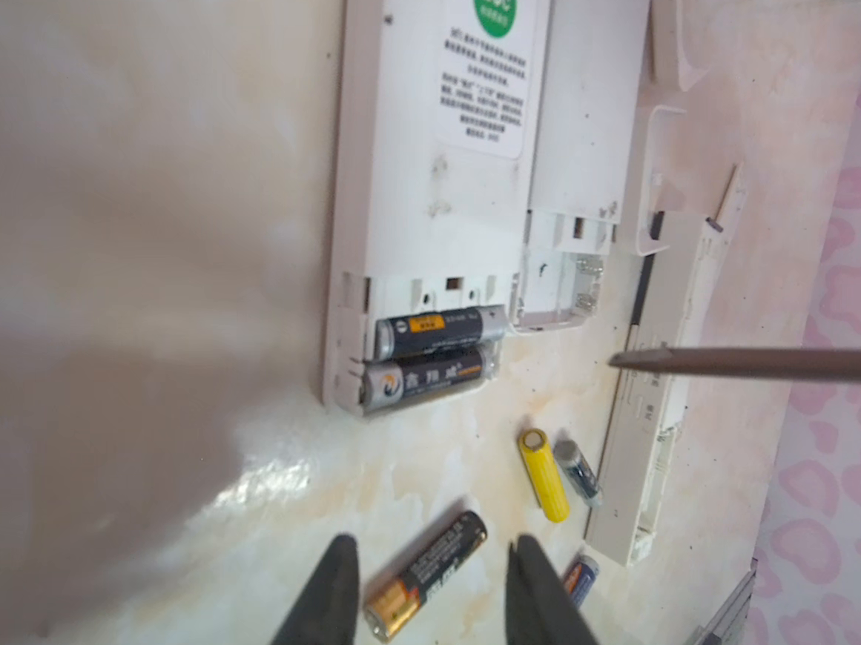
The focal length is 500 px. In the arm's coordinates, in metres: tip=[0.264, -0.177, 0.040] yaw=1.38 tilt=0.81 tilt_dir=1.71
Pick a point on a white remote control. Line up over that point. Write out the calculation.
White remote control: at (432, 90)
Spot straight below the gripper: (319, 483)
Offset right in the image ≈ 0.022 m
Offset up in the image ≈ 0.084 m
Image right, in the arm's axes = (cos(yaw), sin(yaw)) = (cos(1.38), sin(1.38)) = (0.190, 0.982)
Image up, in the arm's axes = (-sin(yaw), cos(yaw)) = (-0.982, 0.190)
Move = offset right * image right + offset up * image up = 0.022 * (0.190, 0.982) + 0.084 * (-0.982, 0.190) = (-0.078, 0.038) m
Target = tip + move = (0.264, -0.177) + (-0.078, 0.038) = (0.186, -0.139) m
Length of the move = sqrt((-0.078)^2 + 0.038^2) = 0.087 m
Lined up before the move (within 0.02 m)? 0.087 >= 0.02, so no
